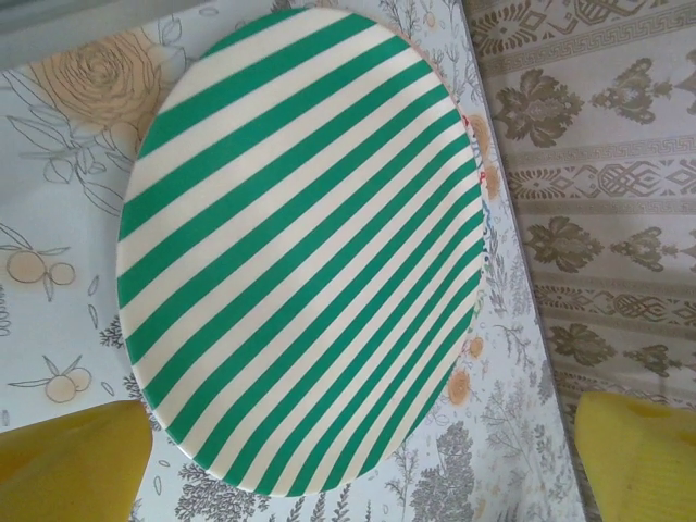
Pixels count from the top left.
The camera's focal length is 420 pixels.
Tell me how far it is between the point at (534, 177) and the point at (198, 132).
a: 13.2 inches
b: 73.6 inches
c: 23.4 inches
d: 41.5 inches
a
Estimate the depth separation of the point at (470, 104) relative to the point at (358, 410).
a: 1.8 inches
b: 3.2 inches
b
what is distance of the point at (40, 501) to the camera
a: 5.3 inches
b: 0.6 inches
c: 2.5 inches
d: 1.2 inches
c
Please compare the point at (383, 74) and the point at (516, 246) and say which is nearer to the camera.
a: the point at (383, 74)
b: the point at (516, 246)
a
